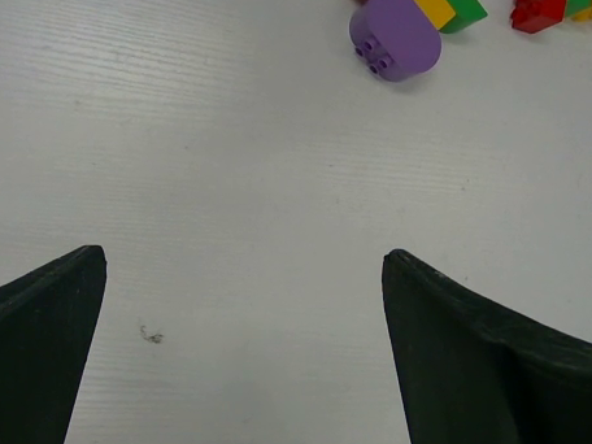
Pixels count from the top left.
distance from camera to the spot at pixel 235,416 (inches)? 13.9
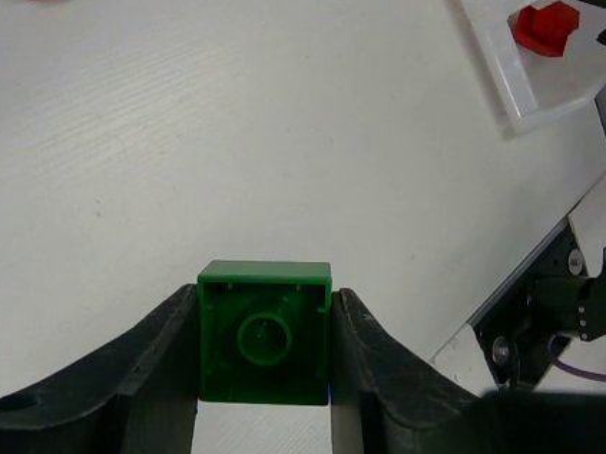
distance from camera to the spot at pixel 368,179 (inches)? 18.5
